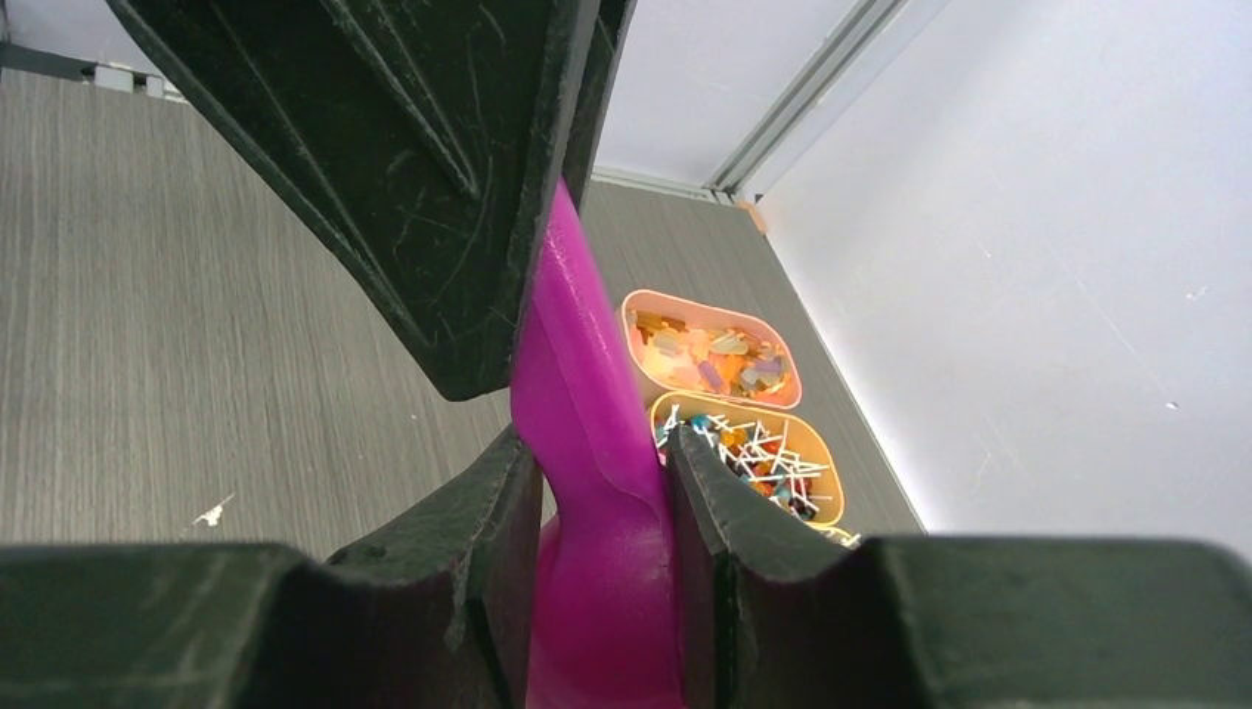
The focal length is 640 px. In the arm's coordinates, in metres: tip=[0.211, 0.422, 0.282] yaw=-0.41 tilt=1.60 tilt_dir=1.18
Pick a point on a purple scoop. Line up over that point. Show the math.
Purple scoop: pixel (606, 665)
Where the gripper would land: (346, 697)
Error right in the image ≈ 0.002 m
Error up in the image ≈ -0.049 m (measured parallel to the ground, though from here the point appears above the landing spot)
Image right, in the arm's axes = (cos(yaw), sin(yaw)) = (cos(-0.41), sin(-0.41)) = (0.917, -0.399)
Image up, in the arm's axes = (-sin(yaw), cos(yaw)) = (0.399, 0.917)
Move = error right × image right + error up × image up = 0.002 × (0.917, -0.399) + (-0.049) × (0.399, 0.917) = (-0.018, -0.046) m
Target = tip + move = (0.211, 0.422) + (-0.018, -0.046) = (0.193, 0.376) m
Length of the move = √((-0.018)² + (-0.046)²) = 0.049 m
Already lined up (within 0.02 m)? 0.049 ≥ 0.02, so no
